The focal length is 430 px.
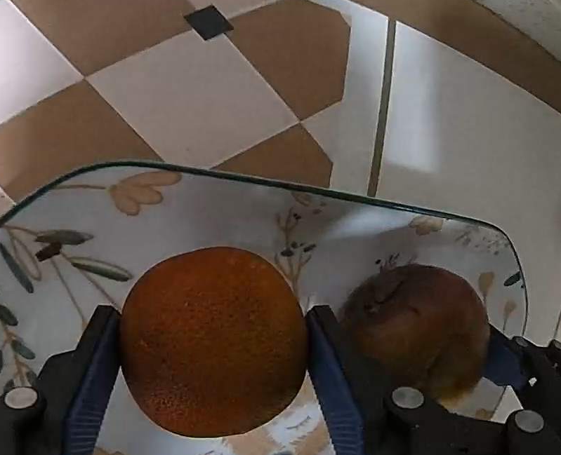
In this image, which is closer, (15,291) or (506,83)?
(15,291)

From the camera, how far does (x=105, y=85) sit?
0.133m

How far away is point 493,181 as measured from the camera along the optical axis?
0.732 ft

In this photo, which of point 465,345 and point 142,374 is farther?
point 465,345

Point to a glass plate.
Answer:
[38,230]

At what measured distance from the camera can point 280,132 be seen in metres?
0.164

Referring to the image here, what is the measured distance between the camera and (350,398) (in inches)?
3.21

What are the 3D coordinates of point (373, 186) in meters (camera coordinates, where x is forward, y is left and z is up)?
(0.186, -0.041, 0.017)

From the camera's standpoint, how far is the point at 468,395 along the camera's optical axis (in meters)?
0.148

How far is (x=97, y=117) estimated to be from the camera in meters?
0.134

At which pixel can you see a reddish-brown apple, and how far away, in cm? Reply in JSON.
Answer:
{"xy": [417, 328], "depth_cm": 13.4}

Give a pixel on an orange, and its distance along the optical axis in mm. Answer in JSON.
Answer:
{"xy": [213, 342], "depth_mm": 97}

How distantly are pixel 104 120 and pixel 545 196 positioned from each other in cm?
26.9

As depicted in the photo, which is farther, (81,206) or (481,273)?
(481,273)

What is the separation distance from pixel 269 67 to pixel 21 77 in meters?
0.092

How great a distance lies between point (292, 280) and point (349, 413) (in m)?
0.089

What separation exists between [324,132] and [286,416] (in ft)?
0.406

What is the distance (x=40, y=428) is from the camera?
64mm

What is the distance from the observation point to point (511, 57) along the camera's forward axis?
21.9cm

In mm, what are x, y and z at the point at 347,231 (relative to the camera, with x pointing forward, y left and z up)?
(161, -25, -2)
